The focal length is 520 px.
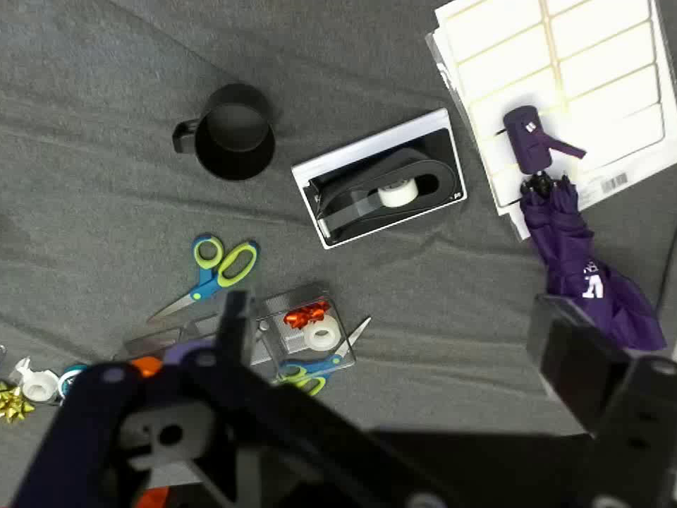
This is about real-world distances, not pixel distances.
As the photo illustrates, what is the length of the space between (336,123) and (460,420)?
23.29 inches

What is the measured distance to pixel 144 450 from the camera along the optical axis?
0.11 metres

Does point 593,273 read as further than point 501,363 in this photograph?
No

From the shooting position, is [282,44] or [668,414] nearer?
[668,414]

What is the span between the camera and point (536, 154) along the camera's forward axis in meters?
0.65

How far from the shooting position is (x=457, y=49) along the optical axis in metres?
0.60

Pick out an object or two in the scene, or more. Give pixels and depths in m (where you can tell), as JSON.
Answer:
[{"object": "red bow", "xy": [305, 315], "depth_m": 0.735}, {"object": "clear divided tray", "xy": [352, 353]}]

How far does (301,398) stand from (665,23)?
2.320ft

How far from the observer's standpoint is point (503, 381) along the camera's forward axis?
89.5cm

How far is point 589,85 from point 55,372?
0.85 metres

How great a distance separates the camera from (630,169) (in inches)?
28.12

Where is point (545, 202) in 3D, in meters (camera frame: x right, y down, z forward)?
(0.264, -0.066, 0.685)

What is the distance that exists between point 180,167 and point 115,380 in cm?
56.4

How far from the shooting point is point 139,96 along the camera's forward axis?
22.75 inches

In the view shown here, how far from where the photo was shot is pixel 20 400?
2.605 feet

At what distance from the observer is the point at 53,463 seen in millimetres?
80

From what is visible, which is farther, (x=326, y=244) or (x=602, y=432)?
(x=326, y=244)

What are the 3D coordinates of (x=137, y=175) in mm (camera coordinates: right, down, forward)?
(-250, -98, 625)
